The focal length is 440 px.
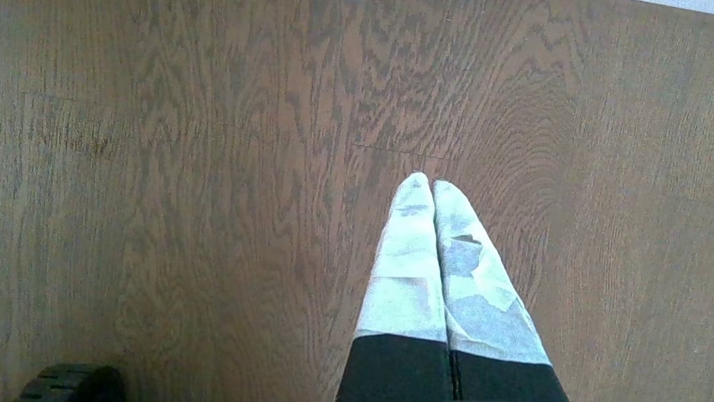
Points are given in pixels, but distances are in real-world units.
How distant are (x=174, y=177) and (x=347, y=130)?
8.56 inches

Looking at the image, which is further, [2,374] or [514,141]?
[2,374]

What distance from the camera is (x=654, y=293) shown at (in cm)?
55.2

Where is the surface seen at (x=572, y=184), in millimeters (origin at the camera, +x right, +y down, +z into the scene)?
(272, -21, 532)

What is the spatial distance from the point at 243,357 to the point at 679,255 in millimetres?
592

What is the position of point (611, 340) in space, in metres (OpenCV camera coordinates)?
(0.349, 0.191, 0.563)

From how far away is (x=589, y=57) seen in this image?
0.51 metres

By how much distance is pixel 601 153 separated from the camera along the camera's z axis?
52.4 cm

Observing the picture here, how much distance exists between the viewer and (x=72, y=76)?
0.54 meters

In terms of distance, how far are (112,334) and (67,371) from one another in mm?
74

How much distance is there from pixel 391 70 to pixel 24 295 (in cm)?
53.6

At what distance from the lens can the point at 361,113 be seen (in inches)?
20.81

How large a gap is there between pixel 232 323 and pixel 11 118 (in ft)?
1.17

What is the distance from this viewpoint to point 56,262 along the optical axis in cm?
56.5

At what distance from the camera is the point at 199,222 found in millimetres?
552

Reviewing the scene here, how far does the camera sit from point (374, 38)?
20.28 inches

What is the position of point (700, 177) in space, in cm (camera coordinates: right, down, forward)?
(44.0, -3.1, 52.4)

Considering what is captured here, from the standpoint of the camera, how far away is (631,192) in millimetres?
531

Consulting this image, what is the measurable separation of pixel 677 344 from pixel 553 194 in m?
0.29
